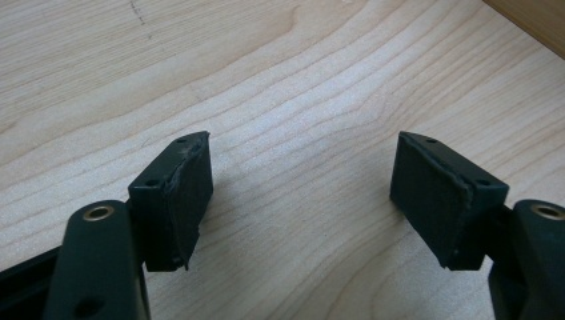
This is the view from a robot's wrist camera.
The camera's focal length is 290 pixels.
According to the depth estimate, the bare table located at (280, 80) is 13 cm from the camera.
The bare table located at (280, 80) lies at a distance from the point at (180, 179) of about 7 cm.
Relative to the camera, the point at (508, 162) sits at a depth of 11 cm.
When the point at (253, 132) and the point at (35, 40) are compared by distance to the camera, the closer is the point at (253, 132).
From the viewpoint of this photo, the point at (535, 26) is 14 cm away.
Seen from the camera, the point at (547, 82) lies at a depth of 13 cm.
